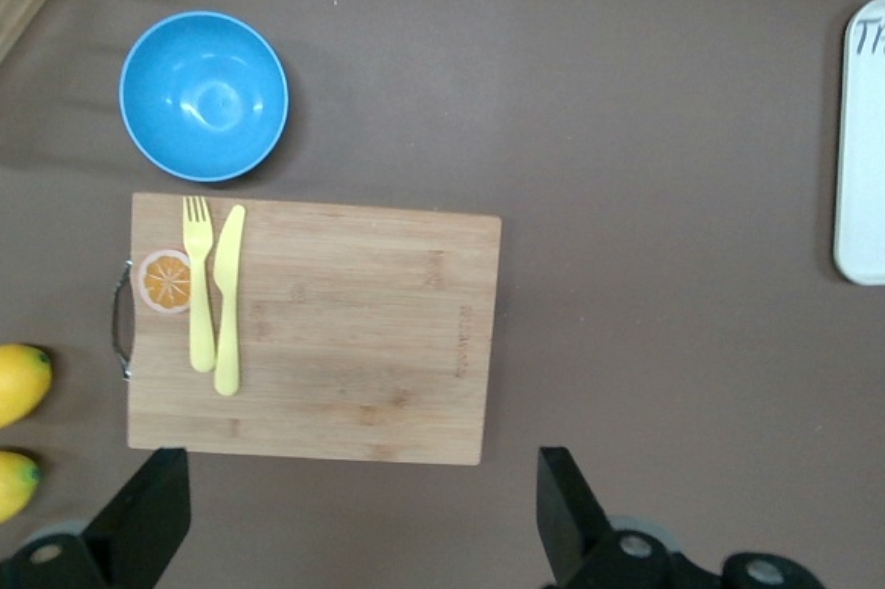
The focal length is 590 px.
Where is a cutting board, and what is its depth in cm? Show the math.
Position in the image: (353, 324)
Opposite edges: (132, 320), (492, 341)
Size in pixels = √((492 - 132)² + (341 - 320)²) = 361 px
True size ≈ 32.8 cm
Depth = focal length × true size / size in pixels = 590 × 32.8 / 361 = 53.6 cm
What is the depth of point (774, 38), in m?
0.543
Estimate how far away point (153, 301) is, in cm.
52.8
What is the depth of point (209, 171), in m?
0.493
